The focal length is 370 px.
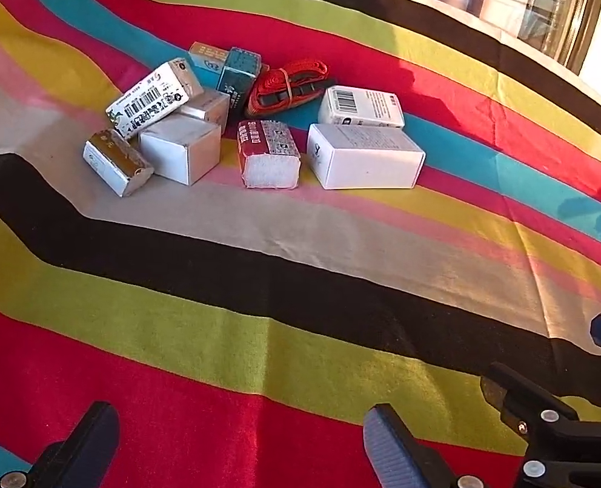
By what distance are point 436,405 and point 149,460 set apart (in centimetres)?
13.5

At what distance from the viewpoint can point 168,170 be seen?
9.71 inches

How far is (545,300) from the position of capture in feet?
0.776

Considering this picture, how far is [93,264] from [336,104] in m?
0.224

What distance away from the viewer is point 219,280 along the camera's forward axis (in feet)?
0.639

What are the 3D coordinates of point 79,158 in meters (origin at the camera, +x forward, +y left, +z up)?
(0.218, 0.145, 0.064)

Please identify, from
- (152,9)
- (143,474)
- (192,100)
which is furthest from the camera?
(152,9)

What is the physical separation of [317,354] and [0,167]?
8.30 inches

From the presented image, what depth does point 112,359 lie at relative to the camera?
0.150m

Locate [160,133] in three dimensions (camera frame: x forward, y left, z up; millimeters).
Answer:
(236, 92, 78)

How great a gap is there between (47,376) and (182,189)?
5.99 inches

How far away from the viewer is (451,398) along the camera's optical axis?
0.168 metres

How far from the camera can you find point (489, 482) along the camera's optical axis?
0.451ft

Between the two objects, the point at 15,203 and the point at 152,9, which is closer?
the point at 15,203

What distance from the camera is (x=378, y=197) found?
0.907ft

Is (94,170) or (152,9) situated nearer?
(94,170)

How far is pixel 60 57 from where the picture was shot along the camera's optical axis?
0.221 meters

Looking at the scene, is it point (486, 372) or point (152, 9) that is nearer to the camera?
point (486, 372)

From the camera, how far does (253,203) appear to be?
0.246 meters

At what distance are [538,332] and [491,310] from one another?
0.137 feet

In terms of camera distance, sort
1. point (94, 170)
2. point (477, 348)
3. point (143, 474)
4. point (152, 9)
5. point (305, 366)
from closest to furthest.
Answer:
point (143, 474) < point (305, 366) < point (477, 348) < point (94, 170) < point (152, 9)

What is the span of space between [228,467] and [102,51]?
0.320 metres

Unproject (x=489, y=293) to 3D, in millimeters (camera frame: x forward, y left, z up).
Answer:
(228, -129, -28)
